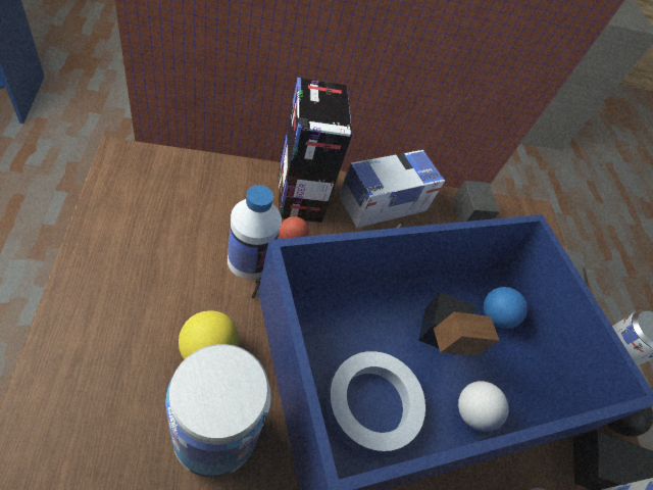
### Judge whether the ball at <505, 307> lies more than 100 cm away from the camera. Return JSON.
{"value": false}

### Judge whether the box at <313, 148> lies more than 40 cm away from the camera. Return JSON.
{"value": true}

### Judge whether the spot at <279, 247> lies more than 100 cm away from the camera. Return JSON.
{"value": false}

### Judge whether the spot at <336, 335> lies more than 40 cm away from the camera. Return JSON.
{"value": true}

